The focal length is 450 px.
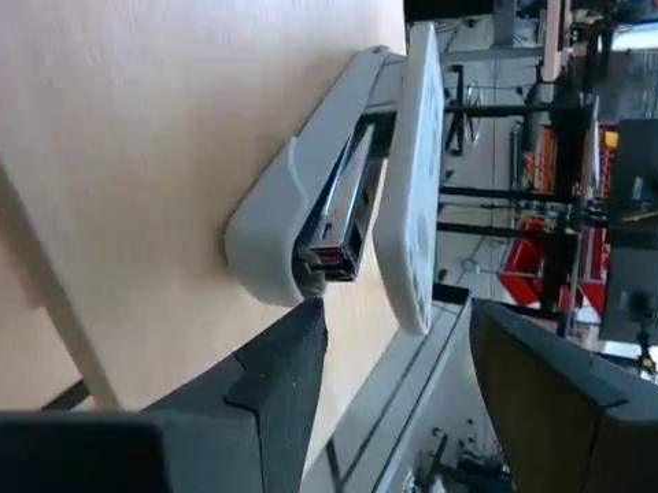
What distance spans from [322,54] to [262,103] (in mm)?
41

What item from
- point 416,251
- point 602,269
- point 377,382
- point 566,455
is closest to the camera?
point 566,455

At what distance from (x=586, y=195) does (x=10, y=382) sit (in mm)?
2454

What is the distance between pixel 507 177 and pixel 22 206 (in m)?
3.940

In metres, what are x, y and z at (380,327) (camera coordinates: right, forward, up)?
(0.030, 0.258, -0.047)

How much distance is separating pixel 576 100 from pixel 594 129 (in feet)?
0.703

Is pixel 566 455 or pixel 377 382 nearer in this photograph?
pixel 566 455

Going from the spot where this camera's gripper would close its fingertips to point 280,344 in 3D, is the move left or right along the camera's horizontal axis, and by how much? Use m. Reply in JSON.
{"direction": "left", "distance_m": 0.028}

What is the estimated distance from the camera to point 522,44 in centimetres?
218.5

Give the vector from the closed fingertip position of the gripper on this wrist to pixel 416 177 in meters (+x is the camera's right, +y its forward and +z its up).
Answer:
(0.002, 0.002, 0.035)

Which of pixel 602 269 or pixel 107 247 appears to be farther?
pixel 602 269

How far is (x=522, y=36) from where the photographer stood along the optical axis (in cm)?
216.4

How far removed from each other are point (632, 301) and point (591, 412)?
2.781 meters

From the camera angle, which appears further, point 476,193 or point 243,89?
point 476,193

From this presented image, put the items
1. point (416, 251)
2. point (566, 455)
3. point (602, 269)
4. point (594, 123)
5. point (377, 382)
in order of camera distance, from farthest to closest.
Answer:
point (377, 382) > point (602, 269) > point (594, 123) > point (416, 251) > point (566, 455)

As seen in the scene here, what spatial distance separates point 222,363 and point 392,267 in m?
0.041

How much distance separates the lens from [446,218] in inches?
124.62

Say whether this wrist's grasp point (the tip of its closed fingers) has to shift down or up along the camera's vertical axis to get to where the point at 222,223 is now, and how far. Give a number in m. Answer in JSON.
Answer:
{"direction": "up", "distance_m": 0.025}

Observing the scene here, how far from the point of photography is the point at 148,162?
0.112 meters

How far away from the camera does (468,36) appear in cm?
253.7

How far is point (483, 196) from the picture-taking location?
2.776 m

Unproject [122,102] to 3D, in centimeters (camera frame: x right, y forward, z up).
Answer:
(-4.7, 10.5, 3.3)

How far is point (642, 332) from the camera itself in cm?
232.3

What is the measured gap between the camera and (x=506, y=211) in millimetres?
3093

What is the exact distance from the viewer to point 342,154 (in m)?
0.139

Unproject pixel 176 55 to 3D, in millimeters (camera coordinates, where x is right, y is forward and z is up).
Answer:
(-38, 115, 48)

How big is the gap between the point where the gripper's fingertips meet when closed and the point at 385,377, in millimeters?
2846
